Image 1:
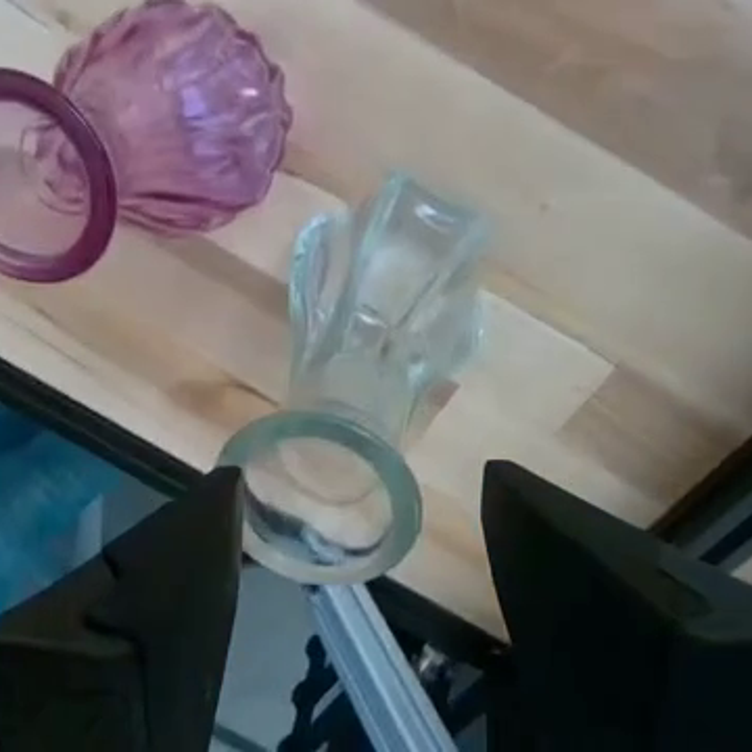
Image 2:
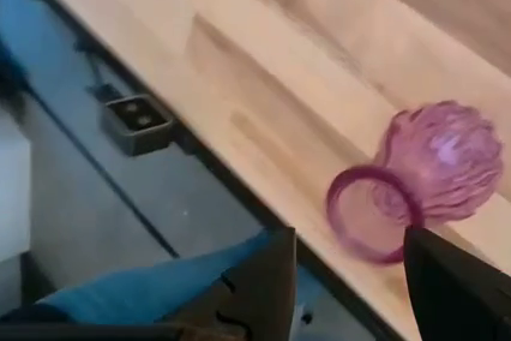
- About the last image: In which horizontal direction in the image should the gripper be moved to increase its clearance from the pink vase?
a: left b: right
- a
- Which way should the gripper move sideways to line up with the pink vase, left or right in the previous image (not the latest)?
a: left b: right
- a
